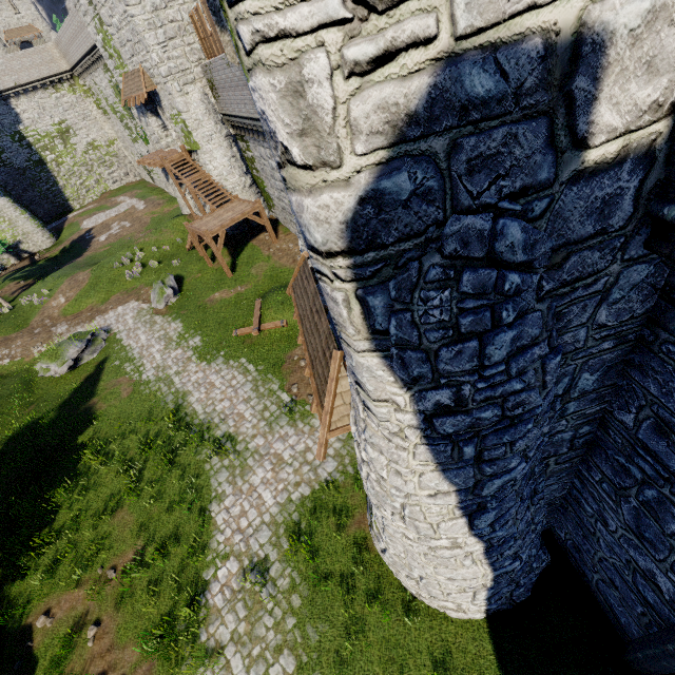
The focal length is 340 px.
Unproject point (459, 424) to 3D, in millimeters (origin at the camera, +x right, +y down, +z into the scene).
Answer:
(1322, 944, 3662)

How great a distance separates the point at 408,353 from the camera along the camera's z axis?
3.08 m

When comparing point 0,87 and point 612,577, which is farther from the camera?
point 0,87

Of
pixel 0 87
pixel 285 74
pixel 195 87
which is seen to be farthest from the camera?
pixel 0 87

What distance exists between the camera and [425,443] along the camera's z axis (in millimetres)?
3996

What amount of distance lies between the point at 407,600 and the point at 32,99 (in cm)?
6025

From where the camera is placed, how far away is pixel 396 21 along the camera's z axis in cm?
169

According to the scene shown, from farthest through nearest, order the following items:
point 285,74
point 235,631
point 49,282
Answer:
point 49,282 > point 235,631 > point 285,74

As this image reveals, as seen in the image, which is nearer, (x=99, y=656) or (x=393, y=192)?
(x=393, y=192)

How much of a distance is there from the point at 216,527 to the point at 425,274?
1112cm

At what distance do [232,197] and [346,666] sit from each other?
2396 centimetres

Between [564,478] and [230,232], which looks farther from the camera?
[230,232]

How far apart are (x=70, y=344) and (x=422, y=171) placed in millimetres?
23365

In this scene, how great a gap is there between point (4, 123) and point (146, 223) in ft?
74.0

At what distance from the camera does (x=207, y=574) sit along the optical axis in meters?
9.64

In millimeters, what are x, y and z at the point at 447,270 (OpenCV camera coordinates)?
(863, -524, 2643)

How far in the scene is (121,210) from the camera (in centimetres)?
4034

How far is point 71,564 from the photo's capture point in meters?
10.6

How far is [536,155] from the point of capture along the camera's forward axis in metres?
2.28

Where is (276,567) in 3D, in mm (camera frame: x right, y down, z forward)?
(-1669, 6343, 9289)

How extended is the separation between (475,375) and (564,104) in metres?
2.15

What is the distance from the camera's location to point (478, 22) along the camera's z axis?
5.78 ft

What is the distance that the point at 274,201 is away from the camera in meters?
23.7
